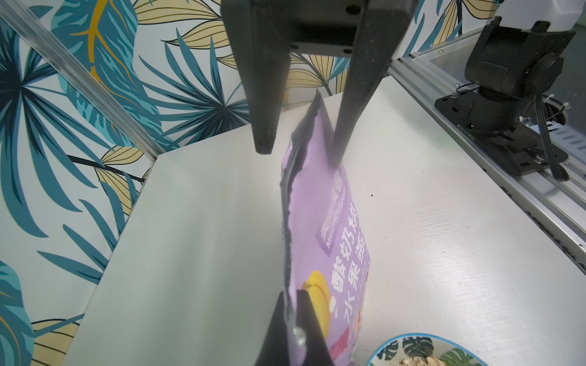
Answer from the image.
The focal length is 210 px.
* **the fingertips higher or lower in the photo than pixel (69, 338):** higher
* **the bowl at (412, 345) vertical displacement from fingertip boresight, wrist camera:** down 5 in
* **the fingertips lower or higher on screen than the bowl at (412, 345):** higher
